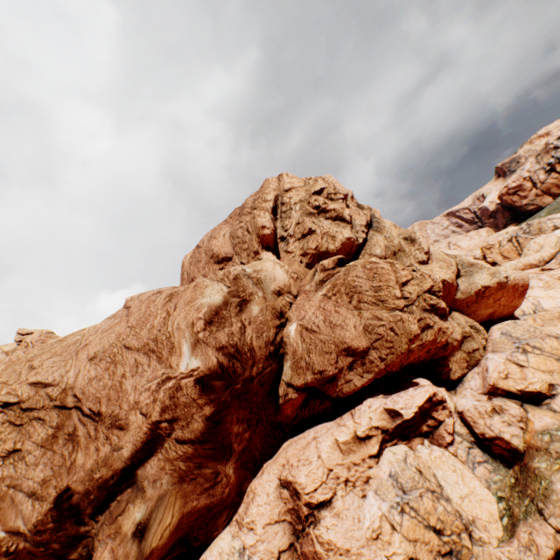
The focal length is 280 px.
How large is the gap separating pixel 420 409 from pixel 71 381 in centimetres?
2257

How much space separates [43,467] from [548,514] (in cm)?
2684

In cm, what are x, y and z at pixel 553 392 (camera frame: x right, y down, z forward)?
(1859, 764, 1903)

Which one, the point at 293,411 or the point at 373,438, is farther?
the point at 293,411

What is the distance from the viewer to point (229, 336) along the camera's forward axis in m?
17.5

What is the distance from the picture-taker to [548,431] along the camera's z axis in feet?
56.7

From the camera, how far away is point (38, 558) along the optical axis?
14.2 m

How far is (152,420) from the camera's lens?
14477 mm

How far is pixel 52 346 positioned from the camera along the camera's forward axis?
62.4 feet

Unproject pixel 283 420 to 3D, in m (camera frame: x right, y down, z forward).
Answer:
(0.24, 11.23, 22.39)

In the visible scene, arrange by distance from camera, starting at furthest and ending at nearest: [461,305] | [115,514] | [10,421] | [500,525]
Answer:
[461,305] → [500,525] → [10,421] → [115,514]

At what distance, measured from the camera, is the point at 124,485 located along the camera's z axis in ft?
47.9

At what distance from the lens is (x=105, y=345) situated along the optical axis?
16641 mm

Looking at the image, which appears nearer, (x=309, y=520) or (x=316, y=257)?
(x=309, y=520)

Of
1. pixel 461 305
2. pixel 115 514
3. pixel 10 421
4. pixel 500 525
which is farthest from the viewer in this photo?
pixel 461 305

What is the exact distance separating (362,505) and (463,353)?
1492 cm

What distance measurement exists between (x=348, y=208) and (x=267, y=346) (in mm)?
16615

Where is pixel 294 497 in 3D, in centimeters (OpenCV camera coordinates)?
(87, 1303, 1678)

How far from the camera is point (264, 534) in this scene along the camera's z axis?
52.5 ft

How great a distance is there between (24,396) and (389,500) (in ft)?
73.0

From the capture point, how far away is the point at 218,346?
16.5 m

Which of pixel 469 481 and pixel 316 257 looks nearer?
pixel 469 481

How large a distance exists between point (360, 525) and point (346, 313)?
40.6 ft
